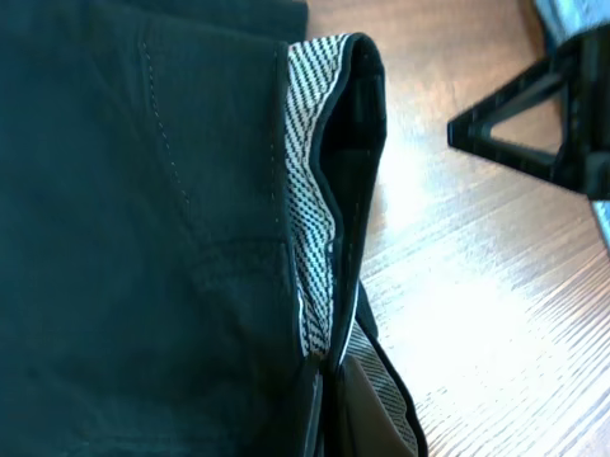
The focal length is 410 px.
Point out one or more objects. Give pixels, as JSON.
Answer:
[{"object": "thin white patterned edge strip", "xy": [309, 191]}]

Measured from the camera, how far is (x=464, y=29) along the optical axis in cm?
30.8

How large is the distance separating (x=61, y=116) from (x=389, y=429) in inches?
7.82

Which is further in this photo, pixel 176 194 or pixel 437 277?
pixel 437 277

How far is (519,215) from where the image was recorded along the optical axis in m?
0.327

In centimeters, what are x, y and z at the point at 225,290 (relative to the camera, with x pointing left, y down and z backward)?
(3.9, 3.1, -20.9)

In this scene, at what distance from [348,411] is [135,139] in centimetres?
17.8

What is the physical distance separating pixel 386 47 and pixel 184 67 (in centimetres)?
14.3

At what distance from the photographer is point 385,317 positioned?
0.276 meters

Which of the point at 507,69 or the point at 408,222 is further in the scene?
the point at 507,69

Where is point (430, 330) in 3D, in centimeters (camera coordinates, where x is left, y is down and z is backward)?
(-9.0, 7.3, -29.0)

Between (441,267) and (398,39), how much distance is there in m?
0.164

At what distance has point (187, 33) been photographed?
0.697ft

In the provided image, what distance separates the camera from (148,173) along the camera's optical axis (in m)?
0.205

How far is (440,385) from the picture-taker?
0.292 meters

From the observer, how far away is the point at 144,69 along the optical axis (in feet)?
0.668

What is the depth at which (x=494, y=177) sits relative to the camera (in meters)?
0.317

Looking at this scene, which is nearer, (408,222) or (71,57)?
(71,57)
